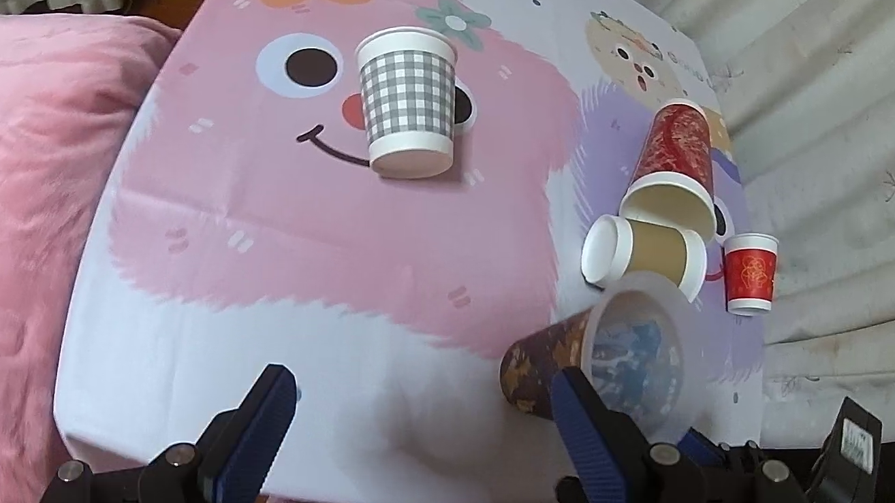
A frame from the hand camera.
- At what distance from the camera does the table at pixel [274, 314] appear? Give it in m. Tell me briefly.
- The depth of the table at pixel [274, 314] is 0.26 m.
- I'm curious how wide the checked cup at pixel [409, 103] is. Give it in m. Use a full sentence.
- To grasp the checked cup at pixel [409, 103], the gripper must open about 0.07 m.
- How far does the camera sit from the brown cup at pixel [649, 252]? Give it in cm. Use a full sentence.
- The brown cup at pixel [649, 252] sits 31 cm from the camera.
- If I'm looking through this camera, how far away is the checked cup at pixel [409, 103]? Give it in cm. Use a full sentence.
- The checked cup at pixel [409, 103] has a depth from the camera of 27 cm.
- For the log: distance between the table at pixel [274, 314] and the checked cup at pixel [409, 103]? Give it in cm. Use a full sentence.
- The Euclidean distance from the table at pixel [274, 314] to the checked cup at pixel [409, 103] measures 17 cm.
